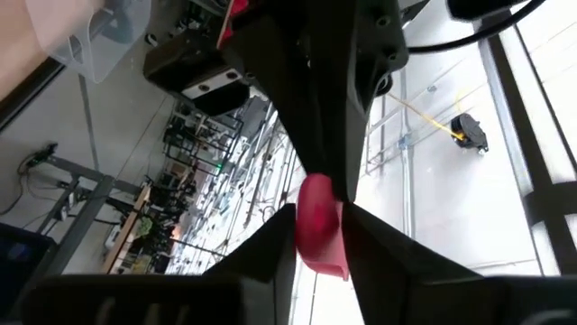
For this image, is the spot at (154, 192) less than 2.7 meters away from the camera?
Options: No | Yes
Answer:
No
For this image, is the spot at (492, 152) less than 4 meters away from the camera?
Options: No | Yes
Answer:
Yes
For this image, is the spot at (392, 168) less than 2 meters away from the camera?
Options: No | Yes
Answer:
No
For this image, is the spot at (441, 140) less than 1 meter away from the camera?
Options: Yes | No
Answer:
No
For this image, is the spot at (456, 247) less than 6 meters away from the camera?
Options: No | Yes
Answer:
Yes
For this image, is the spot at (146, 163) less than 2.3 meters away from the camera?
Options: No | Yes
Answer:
No
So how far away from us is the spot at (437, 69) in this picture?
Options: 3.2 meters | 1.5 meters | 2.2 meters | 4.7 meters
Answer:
3.2 meters
